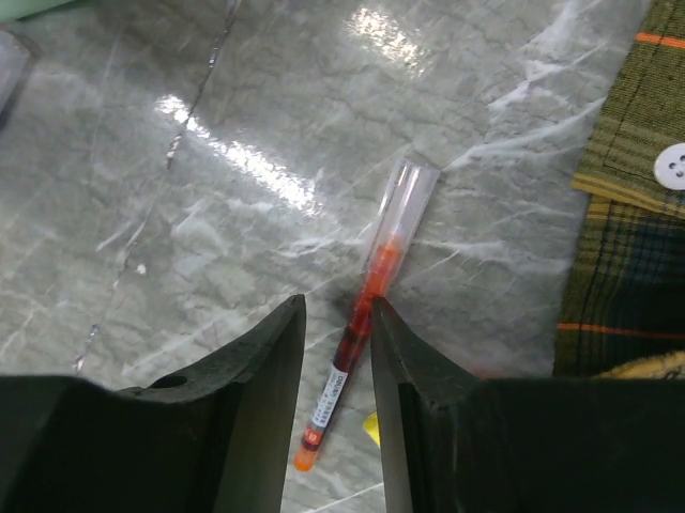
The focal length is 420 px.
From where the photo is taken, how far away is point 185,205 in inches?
6.55

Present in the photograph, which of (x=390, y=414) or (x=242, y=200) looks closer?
(x=390, y=414)

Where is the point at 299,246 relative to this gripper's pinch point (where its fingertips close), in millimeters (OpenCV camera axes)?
(-14, -21, 11)

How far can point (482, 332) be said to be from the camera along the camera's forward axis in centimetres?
15.4

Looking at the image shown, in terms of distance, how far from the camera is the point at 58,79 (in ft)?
0.53

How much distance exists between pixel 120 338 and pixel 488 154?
0.588 feet

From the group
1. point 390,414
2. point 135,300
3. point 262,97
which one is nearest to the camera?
point 390,414

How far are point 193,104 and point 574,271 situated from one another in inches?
5.72

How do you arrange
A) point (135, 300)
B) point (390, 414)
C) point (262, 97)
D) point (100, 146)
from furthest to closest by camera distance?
point (135, 300)
point (100, 146)
point (262, 97)
point (390, 414)

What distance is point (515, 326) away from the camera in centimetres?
15.1

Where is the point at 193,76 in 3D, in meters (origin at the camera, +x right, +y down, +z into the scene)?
(-0.056, -0.064, 0.150)

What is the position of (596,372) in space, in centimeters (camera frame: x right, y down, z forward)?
(8.2, 3.9, 13.8)

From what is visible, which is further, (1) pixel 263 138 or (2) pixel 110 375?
(2) pixel 110 375

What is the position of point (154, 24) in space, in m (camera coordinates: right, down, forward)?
(-0.069, -0.081, 0.147)

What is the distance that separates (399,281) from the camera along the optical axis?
0.511ft

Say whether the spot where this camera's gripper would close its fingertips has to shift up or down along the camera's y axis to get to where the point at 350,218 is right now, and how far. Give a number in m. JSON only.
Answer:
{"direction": "up", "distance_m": 0.031}

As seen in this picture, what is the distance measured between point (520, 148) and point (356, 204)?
0.06m

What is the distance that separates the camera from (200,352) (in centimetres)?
18.8

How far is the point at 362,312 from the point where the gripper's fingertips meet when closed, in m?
0.01

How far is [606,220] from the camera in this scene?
0.13m

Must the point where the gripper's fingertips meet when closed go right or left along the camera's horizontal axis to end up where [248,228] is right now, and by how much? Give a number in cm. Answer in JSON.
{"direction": "left", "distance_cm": 3.4}

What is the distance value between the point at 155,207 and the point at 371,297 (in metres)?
0.10

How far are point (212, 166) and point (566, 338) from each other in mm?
141

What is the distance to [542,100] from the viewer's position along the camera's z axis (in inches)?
5.00

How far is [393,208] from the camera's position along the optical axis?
148 mm

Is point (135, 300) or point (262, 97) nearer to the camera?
point (262, 97)

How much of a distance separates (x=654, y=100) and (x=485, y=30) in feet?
0.17
